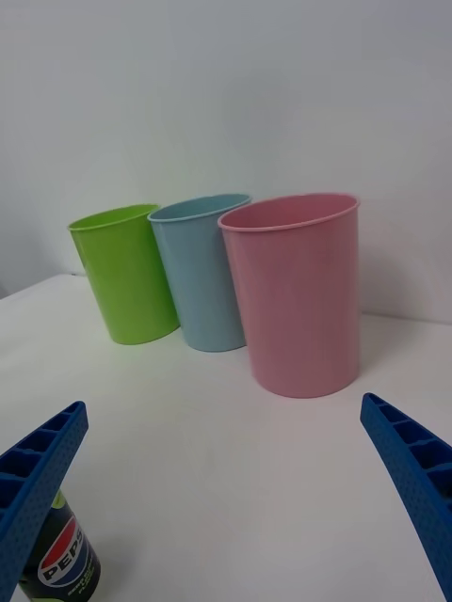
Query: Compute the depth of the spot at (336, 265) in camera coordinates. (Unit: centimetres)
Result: 39.3 centimeters
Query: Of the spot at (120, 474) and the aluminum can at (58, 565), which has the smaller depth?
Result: the aluminum can at (58, 565)
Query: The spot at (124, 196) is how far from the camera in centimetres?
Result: 85.2 centimeters
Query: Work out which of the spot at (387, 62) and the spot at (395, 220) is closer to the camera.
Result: the spot at (387, 62)
